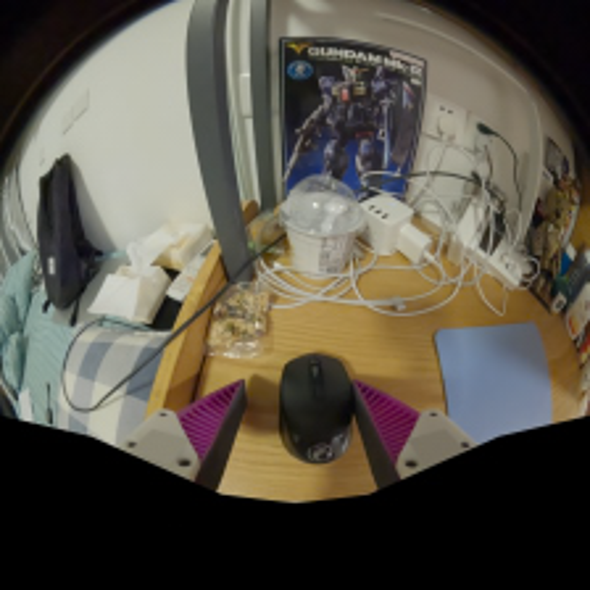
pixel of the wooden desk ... (396,338)
